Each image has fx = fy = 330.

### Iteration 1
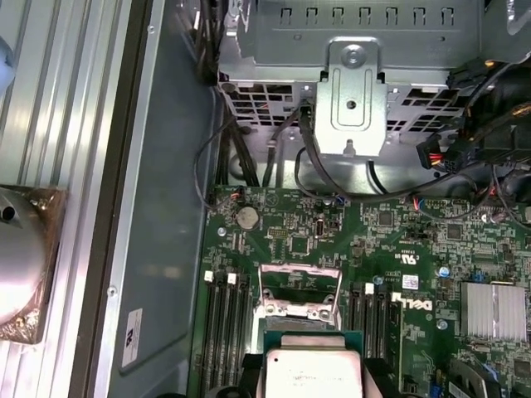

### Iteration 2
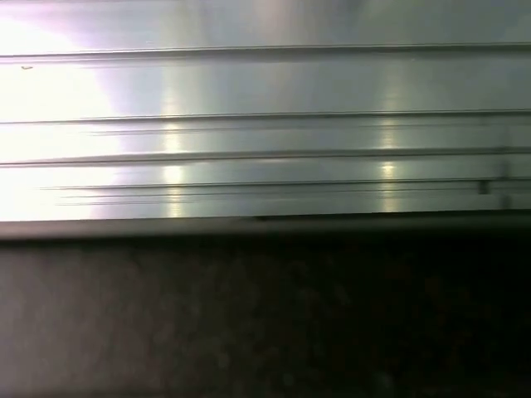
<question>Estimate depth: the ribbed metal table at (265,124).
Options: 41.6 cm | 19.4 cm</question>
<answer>19.4 cm</answer>
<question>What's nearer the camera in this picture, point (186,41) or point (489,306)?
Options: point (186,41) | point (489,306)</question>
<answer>point (489,306)</answer>
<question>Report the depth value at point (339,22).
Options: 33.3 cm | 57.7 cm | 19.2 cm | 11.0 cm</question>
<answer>19.2 cm</answer>
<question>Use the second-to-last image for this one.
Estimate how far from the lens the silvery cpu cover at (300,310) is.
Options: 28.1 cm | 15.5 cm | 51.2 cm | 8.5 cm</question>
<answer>28.1 cm</answer>
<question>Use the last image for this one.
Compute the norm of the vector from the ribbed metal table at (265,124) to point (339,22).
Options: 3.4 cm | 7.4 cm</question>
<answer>7.4 cm</answer>
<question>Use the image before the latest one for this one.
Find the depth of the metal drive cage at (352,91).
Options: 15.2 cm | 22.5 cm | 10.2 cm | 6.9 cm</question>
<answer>22.5 cm</answer>
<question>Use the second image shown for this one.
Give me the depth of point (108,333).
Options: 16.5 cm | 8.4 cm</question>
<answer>16.5 cm</answer>
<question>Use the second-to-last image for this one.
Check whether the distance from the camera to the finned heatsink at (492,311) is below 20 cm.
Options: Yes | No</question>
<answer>No</answer>
